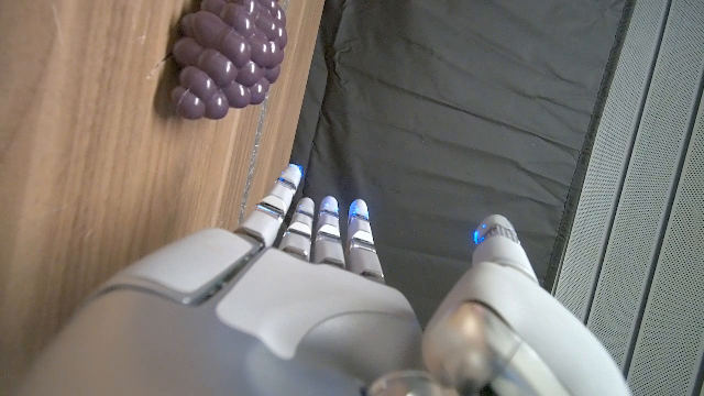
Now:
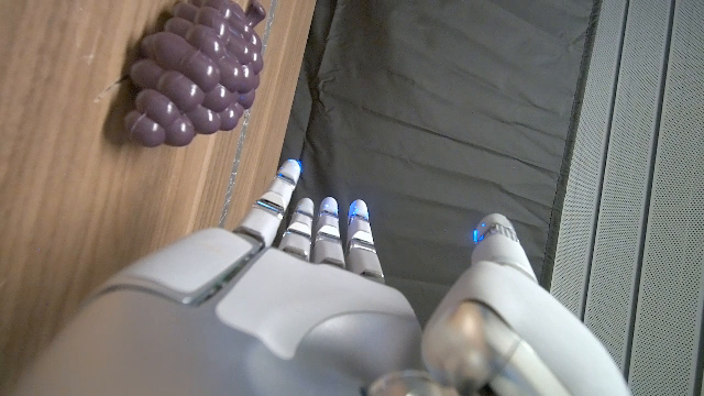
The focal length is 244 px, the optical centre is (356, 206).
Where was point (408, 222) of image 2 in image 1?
[421, 197]
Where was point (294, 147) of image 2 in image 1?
[309, 121]
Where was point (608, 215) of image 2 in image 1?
[632, 192]
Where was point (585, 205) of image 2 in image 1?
[608, 185]
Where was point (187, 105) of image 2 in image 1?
[223, 80]
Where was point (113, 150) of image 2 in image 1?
[161, 122]
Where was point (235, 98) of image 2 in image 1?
[263, 73]
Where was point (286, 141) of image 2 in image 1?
[302, 115]
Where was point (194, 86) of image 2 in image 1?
[229, 62]
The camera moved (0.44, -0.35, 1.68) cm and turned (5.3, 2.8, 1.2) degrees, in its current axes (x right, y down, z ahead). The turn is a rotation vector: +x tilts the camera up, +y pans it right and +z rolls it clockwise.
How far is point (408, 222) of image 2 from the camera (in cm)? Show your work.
Same point in image 1: (421, 197)
Lens distortion: small
Corrected for the turn = (421, 197) rotated by (-5.3, -2.8, -1.2) degrees = (408, 218)
Parallax in y = 218 - 222 = -4 px, too small to triangulate
Depth ~ 65.5 cm
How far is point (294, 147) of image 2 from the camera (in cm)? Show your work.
Same point in image 1: (309, 121)
Lens distortion: small
Corrected for the turn = (309, 121) rotated by (-5.3, -2.8, -1.2) degrees = (296, 146)
Parallax in x = 296 - 294 = 2 px, too small to triangulate
Depth ~ 61.4 cm
